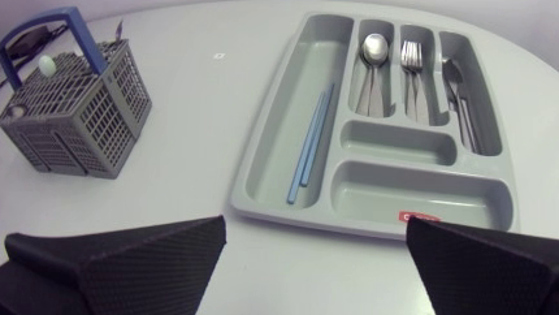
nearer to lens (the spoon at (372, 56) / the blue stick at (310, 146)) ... the blue stick
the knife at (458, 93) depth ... 37.1 cm
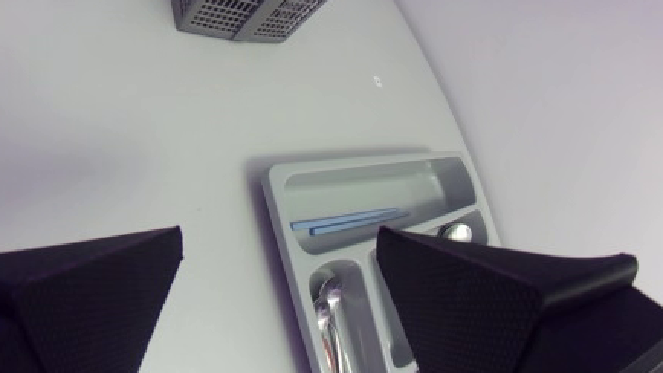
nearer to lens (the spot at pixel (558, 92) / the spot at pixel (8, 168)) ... the spot at pixel (8, 168)
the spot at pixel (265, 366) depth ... 25.3 cm
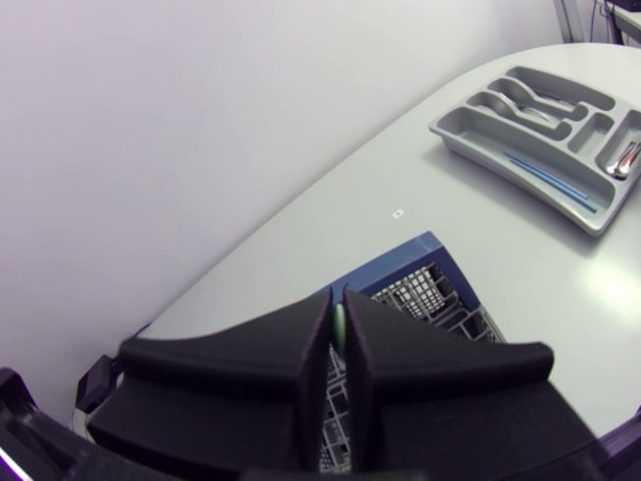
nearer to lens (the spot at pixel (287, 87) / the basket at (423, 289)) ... the basket at (423, 289)
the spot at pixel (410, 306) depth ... 24.3 cm
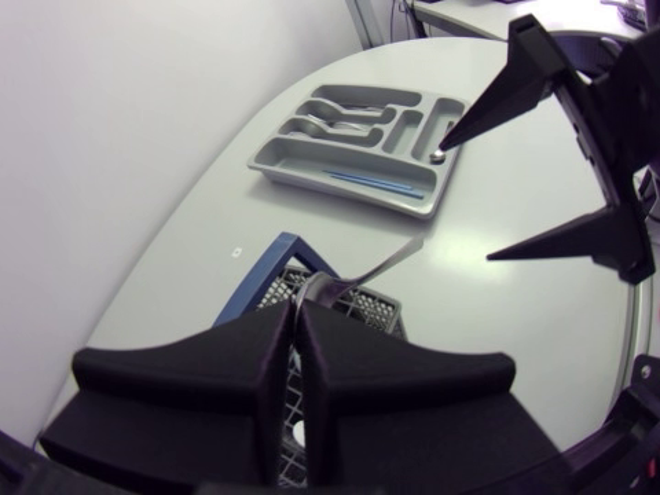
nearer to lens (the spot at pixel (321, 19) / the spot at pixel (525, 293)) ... the spot at pixel (525, 293)
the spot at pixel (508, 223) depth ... 38.8 cm
